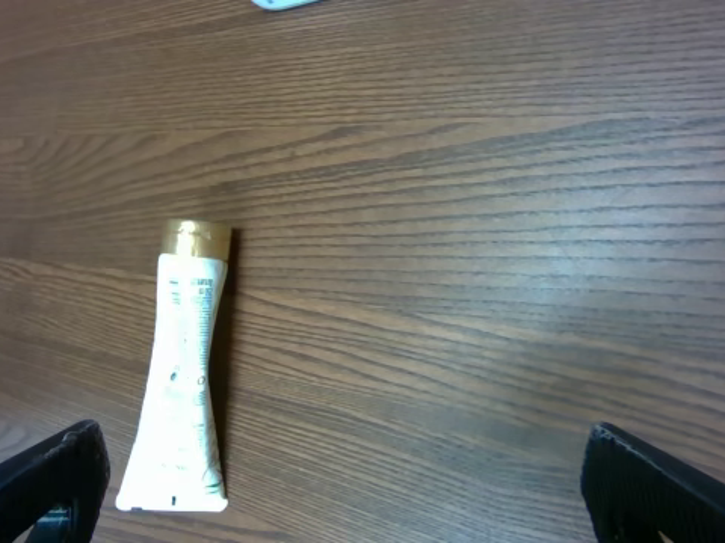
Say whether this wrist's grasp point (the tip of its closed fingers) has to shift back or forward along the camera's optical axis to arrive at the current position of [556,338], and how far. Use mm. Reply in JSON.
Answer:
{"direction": "forward", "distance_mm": 182}

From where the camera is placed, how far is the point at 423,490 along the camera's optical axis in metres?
0.301

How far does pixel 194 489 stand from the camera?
34.2 centimetres

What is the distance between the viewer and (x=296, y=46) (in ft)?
1.167

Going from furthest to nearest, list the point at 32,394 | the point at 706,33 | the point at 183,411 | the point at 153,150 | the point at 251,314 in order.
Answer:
1. the point at 32,394
2. the point at 153,150
3. the point at 251,314
4. the point at 183,411
5. the point at 706,33

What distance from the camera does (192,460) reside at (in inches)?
13.17

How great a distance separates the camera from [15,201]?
479mm

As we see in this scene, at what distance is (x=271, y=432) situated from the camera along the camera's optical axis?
346 millimetres

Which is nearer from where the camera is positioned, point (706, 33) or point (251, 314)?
point (706, 33)

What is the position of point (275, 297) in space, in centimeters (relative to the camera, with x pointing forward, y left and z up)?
(35.0, 6.3, -1.9)

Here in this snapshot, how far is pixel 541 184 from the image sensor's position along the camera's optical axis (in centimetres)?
28.4

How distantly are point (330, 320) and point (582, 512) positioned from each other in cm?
18.2

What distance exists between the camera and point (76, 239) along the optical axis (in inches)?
17.26

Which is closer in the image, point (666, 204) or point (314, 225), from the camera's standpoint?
point (666, 204)

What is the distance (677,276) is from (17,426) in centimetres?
55.5

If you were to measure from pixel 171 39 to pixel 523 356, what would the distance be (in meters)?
0.374

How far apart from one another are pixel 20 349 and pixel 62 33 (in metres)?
0.313

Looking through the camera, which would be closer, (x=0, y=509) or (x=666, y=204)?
(x=0, y=509)

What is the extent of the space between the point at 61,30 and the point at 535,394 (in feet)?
1.754

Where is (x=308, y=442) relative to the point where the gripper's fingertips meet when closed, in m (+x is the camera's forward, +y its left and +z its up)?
(0.238, 0.033, -0.083)

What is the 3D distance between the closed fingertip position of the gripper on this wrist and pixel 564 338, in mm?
214

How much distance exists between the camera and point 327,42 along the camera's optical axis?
34.6 centimetres

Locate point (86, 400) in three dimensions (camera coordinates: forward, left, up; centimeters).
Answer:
(42.2, 24.4, -11.4)

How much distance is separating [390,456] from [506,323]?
11.1 centimetres

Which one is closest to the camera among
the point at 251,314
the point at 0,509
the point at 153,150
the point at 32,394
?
the point at 0,509

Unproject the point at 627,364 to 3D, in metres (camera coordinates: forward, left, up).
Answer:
(0.262, -0.139, -0.049)

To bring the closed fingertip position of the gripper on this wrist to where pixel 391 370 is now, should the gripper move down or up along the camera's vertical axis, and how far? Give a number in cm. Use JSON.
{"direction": "down", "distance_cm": 2.9}
